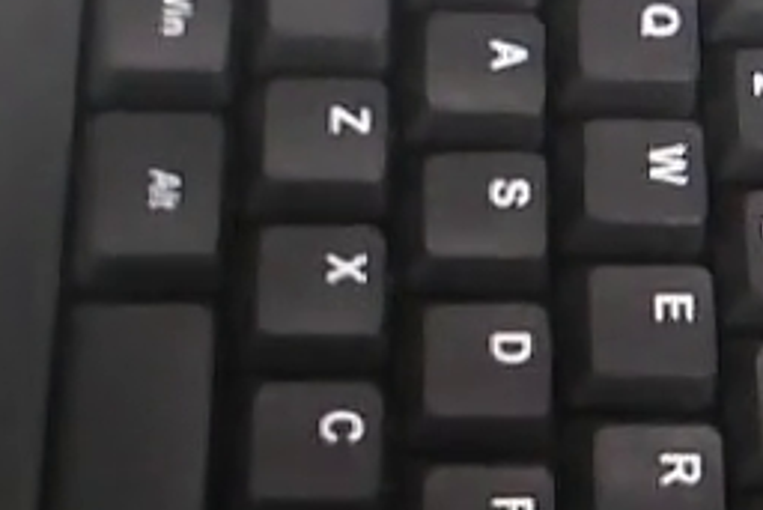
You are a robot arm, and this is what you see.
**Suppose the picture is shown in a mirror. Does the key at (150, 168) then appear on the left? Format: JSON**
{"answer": "no"}

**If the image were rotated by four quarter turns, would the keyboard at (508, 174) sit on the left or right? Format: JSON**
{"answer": "right"}

